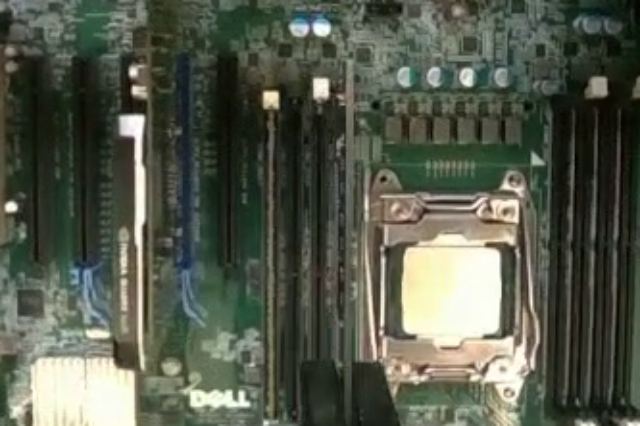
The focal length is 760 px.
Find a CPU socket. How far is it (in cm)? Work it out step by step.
Pixel: (454, 311)
Edges: (452, 194), (452, 380)
Size in the image = 380 − 194 = 186 px
Actual size ≈ 8.2 cm
Distance = focal length × actual size ÷ size in the image = 760 × 8.2 ÷ 186 = 33.5 cm
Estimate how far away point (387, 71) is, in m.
0.326
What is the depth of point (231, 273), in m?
0.331
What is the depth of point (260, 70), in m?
0.326
